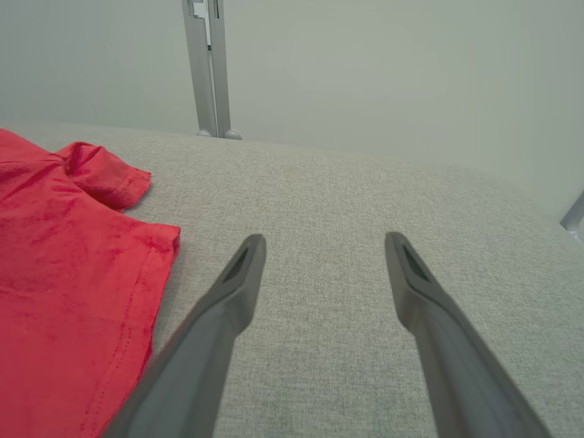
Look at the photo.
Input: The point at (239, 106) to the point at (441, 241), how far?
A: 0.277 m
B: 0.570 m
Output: B: 0.570 m
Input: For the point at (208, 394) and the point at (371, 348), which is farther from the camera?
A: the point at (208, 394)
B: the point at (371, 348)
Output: B: the point at (371, 348)
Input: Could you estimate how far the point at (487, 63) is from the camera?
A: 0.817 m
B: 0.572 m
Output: B: 0.572 m
